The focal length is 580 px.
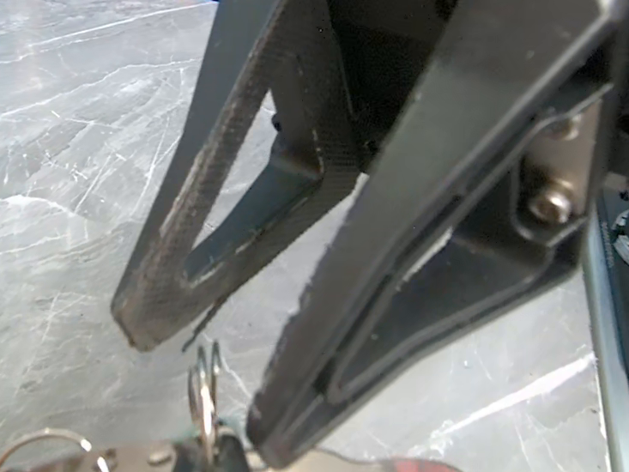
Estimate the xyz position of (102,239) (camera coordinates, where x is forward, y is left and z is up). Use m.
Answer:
(0.368, 0.141, -0.002)

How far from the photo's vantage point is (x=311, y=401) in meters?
0.098

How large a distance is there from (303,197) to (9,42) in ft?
1.708

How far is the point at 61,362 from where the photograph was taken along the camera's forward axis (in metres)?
0.305

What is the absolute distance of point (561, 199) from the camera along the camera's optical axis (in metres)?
0.114

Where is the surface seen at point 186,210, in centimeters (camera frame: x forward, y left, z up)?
(10.7, 2.5, 0.5)

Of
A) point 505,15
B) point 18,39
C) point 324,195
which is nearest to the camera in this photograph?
point 505,15

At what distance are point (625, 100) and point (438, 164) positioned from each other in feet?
0.137

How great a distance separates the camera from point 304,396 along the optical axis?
94mm

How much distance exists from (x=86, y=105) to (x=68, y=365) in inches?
9.66

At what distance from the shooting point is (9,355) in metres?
0.302

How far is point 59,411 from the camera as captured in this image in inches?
11.35

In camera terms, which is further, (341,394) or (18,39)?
(18,39)

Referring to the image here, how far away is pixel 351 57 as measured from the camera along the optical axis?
0.431 feet

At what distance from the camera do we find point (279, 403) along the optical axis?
0.303ft

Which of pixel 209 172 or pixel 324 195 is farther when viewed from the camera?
pixel 324 195

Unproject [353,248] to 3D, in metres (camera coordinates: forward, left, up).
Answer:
(0.093, -0.005, -0.001)

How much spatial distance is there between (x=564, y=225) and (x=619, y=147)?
0.017 m

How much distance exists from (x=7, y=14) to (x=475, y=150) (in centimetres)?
63.9

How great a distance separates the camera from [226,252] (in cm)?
12.8

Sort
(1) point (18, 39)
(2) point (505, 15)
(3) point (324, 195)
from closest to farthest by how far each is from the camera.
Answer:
(2) point (505, 15)
(3) point (324, 195)
(1) point (18, 39)

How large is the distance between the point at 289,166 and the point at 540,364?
26.0cm
